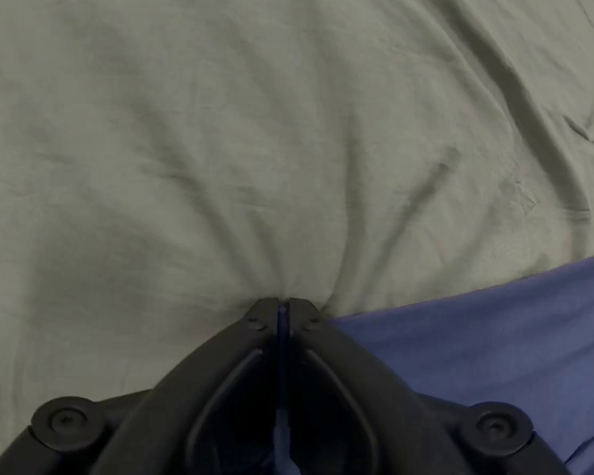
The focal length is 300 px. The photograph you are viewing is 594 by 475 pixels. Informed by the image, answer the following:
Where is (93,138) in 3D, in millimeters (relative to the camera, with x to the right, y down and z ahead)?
(-83, -36, 100)

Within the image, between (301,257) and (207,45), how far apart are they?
9.8 centimetres

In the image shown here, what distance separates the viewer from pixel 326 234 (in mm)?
116

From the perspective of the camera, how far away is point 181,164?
0.347ft

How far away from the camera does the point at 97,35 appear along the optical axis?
0.327 ft

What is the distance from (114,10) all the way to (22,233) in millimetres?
115

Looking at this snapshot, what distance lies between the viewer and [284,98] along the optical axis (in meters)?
0.110

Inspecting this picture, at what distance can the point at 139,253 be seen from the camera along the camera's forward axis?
0.105 m

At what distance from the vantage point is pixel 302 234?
11.5 cm

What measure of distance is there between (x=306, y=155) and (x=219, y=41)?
6.5 cm

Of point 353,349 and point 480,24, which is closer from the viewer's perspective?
point 353,349

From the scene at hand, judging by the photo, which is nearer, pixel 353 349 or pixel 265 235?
pixel 353 349

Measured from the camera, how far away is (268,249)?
0.113m

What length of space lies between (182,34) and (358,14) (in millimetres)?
84

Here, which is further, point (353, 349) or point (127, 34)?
point (127, 34)

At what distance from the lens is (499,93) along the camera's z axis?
0.429 feet

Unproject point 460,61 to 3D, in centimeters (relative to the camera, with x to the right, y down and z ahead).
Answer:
(8.8, -8.7, 12.4)

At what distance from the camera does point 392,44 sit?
0.118 m

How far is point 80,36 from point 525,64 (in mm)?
253

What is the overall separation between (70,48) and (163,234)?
106mm

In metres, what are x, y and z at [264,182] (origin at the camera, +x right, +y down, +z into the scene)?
(-0.012, -0.020, 0.111)
